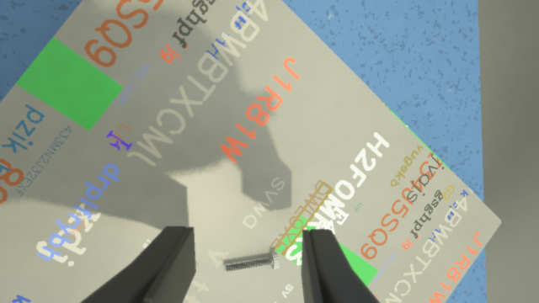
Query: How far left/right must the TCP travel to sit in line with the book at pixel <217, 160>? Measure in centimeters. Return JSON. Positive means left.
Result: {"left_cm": 1.5}
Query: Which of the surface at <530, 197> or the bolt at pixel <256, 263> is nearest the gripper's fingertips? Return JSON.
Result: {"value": "bolt at pixel <256, 263>"}
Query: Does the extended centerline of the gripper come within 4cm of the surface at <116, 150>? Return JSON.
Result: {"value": false}
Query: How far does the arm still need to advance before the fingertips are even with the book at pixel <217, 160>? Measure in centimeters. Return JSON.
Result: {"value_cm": 2.7}
